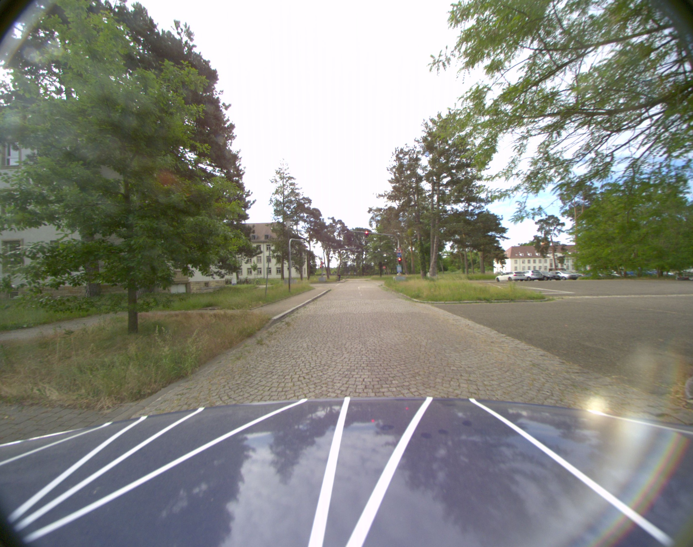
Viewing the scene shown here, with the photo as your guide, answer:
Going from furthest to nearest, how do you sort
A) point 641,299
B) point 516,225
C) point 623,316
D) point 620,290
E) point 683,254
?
1. point 683,254
2. point 620,290
3. point 641,299
4. point 623,316
5. point 516,225

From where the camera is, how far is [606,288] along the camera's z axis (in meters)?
18.5

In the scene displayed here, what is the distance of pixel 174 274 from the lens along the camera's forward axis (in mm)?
6469

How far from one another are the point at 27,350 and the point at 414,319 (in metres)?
10.1

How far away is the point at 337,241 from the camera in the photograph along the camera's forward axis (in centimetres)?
5326

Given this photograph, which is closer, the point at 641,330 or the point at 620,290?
the point at 641,330

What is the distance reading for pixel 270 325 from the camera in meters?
7.89

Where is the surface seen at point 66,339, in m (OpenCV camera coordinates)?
(-6.43, 1.44, 5.57)

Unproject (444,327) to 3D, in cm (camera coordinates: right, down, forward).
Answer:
(300, 159, 760)

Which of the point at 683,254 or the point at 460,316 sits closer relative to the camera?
the point at 460,316

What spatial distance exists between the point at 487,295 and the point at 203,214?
13.7 metres

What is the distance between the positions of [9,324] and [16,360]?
4750 mm

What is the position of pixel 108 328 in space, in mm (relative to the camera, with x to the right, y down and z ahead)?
(-7078, 1533, 7199)

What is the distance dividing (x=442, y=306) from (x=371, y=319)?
5.47 metres

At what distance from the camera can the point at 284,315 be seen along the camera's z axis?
383 inches

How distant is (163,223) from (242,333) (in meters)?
3.34

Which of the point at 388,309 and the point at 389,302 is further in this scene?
the point at 389,302

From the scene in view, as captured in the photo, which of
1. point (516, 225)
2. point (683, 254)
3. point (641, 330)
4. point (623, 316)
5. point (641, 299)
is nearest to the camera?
point (516, 225)

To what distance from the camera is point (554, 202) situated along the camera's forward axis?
323 centimetres

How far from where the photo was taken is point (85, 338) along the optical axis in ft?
20.4

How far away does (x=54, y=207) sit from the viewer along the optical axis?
4.60 metres

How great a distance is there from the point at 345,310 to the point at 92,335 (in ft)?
26.8

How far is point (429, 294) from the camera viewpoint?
1404 centimetres
